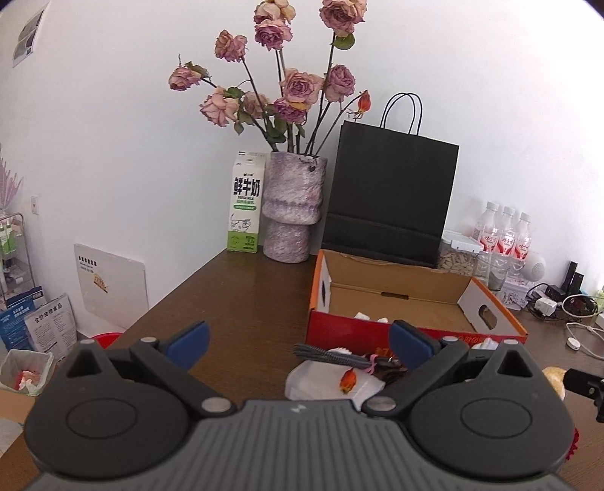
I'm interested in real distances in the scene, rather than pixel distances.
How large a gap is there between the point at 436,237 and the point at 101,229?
1047mm

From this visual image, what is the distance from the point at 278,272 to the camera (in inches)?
22.53

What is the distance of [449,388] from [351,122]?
1.831 feet

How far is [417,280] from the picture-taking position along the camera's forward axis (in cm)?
51.7

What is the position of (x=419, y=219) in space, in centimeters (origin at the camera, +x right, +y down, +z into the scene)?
(24.8, -6.9, 54.5)

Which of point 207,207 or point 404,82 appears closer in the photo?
point 404,82

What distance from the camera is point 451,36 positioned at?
1.584 ft

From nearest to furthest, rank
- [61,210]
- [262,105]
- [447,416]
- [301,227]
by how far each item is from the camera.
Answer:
[447,416] → [262,105] → [301,227] → [61,210]

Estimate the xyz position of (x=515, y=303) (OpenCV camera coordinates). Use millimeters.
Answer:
(517, 122, 523)

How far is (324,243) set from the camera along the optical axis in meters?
0.597

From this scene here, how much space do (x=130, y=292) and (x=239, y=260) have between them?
0.571m

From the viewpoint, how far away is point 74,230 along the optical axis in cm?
86.8

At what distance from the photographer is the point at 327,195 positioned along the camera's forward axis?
0.634 metres

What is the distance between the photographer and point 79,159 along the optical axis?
0.769m

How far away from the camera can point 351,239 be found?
58.7 cm

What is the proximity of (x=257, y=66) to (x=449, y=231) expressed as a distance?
0.647 m

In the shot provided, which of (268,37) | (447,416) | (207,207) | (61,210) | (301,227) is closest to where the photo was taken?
(447,416)

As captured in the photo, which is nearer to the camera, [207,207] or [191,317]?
[191,317]

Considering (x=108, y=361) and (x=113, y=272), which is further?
(x=113, y=272)

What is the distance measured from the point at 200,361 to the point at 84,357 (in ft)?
0.832

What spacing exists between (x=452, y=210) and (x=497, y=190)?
0.147 m

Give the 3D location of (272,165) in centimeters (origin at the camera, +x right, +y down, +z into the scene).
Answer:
(-5.8, -18.4, 57.0)

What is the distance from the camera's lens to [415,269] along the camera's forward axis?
510mm
